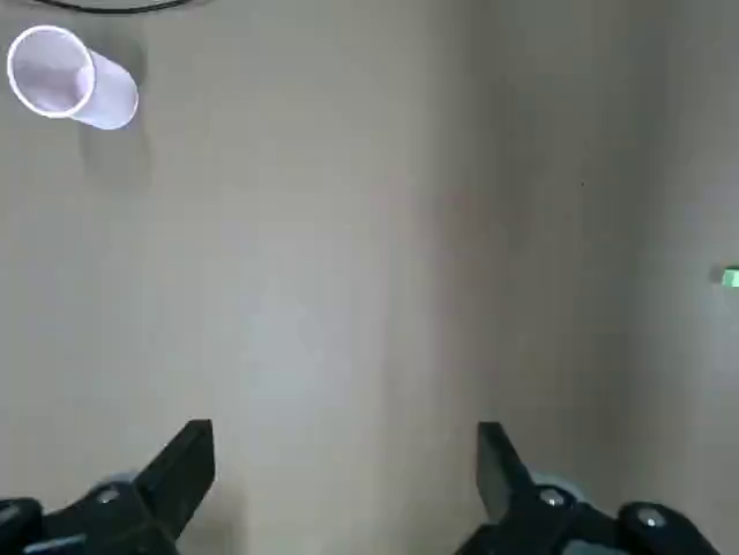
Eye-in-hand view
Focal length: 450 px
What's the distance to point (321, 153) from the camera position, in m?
From where the picture was taken, point (321, 153) is about 0.575 m away.
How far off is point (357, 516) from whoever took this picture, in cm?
The z-distance from the camera to point (357, 516) is 65.2 cm.
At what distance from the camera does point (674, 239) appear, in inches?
The depth of point (674, 239) is 22.7 in.
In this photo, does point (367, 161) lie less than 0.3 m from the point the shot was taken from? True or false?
false
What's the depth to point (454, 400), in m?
The camera is separated from point (454, 400) by 0.620 m.
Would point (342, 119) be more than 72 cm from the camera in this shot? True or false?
false
